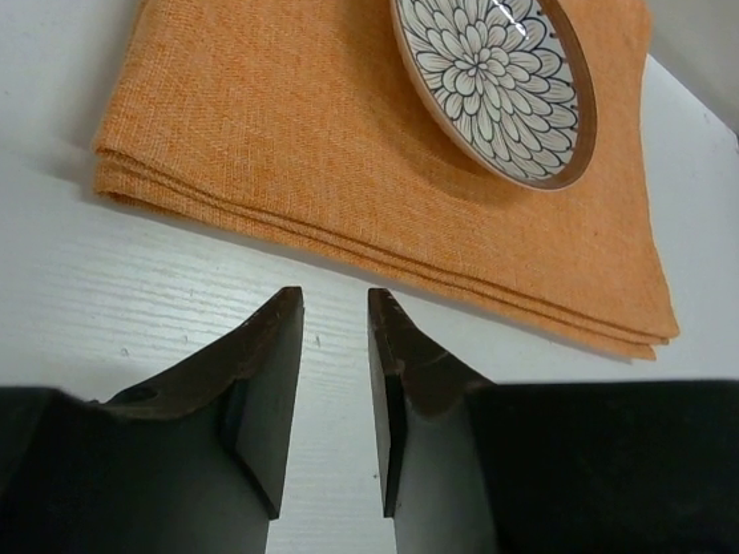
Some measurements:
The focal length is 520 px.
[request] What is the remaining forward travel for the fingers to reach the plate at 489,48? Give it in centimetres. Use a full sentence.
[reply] In the pointing direction, the distance still to close between the jaws and the plate at 489,48 is 27.3 cm.
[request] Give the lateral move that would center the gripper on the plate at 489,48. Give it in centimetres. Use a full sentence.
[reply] The left/right displacement of the plate at 489,48 relative to the tool tip is 10.1 cm to the right.
